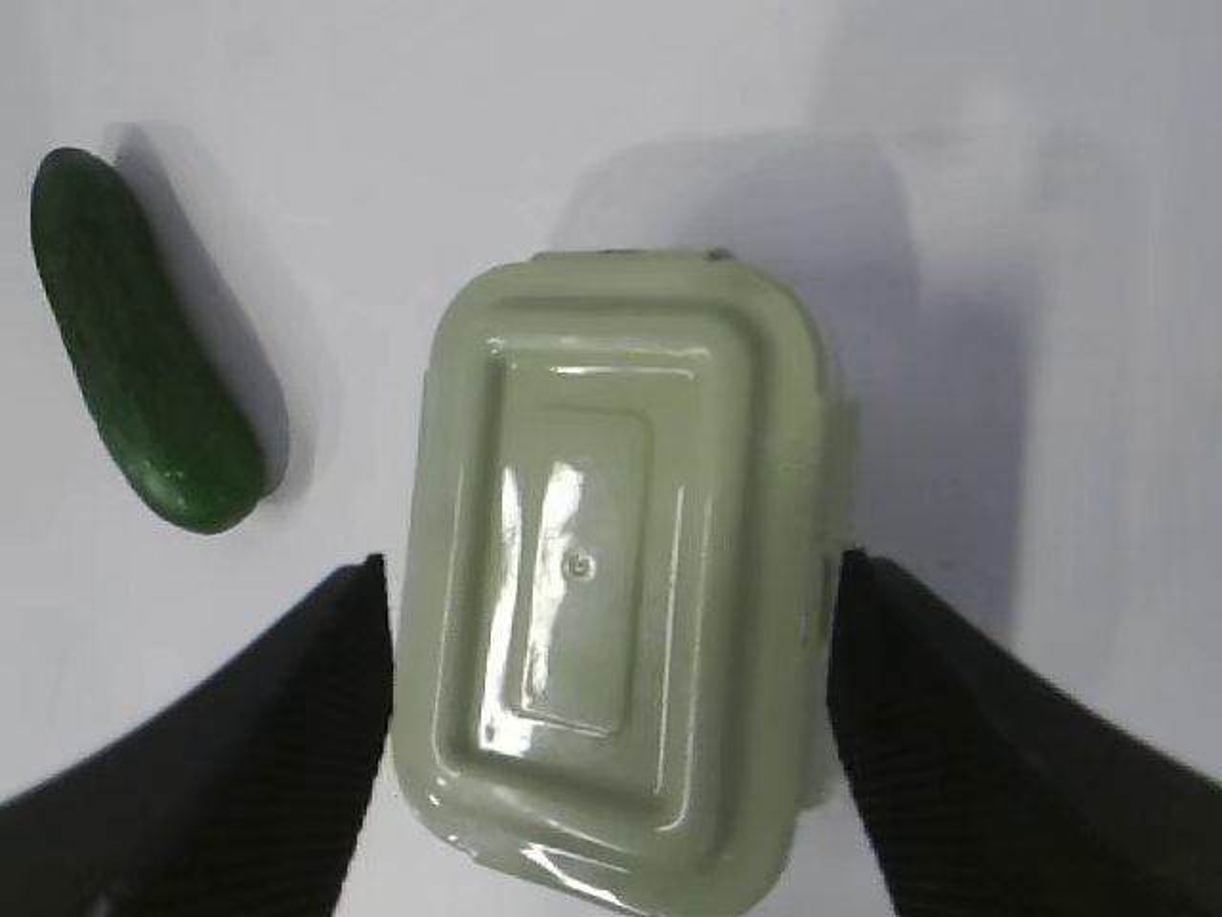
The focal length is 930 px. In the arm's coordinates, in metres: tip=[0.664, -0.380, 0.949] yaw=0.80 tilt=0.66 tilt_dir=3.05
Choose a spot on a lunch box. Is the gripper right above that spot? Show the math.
Lunch box: pixel (608, 595)
Going straight down, the gripper lands at: (754, 575)
Gap right in the image ≈ -0.033 m
Gap up in the image ≈ -0.005 m
Image right, in the arm's axes = (cos(yaw), sin(yaw)) = (cos(0.80), sin(0.80)) = (0.697, 0.717)
Image up, in the arm's axes = (-sin(yaw), cos(yaw)) = (-0.717, 0.697)
Move = gap right × image right + gap up × image up = -0.033 × (0.697, 0.717) + (-0.005) × (-0.717, 0.697) = (-0.019, -0.027) m
Goal = tip + move = (0.664, -0.380) + (-0.019, -0.027) = (0.645, -0.407) m
Distance to move = √((-0.019)² + (-0.027)²) = 0.033 m
Lined up (within 0.02 m)? 0.033 ≥ 0.02, so no
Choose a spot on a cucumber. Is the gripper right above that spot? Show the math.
Cucumber: pixel (144, 373)
Going straight down, the gripper lands at: (754, 575)
Gap right in the image ≈ -0.216 m
Gap up in the image ≈ 0.056 m
Image right, in the arm's axes = (cos(yaw), sin(yaw)) = (cos(0.80), sin(0.80)) = (0.697, 0.717)
Image up, in the arm's axes = (-sin(yaw), cos(yaw)) = (-0.717, 0.697)
Move = gap right × image right + gap up × image up = -0.216 × (0.697, 0.717) + 0.056 × (-0.717, 0.697) = (-0.191, -0.116) m
Goal = tip + move = (0.664, -0.380) + (-0.191, -0.116) = (0.473, -0.496) m
Distance to move = √((-0.191)² + (-0.116)²) = 0.223 m
Lined up (within 0.02 m)? 0.223 ≥ 0.02, so no
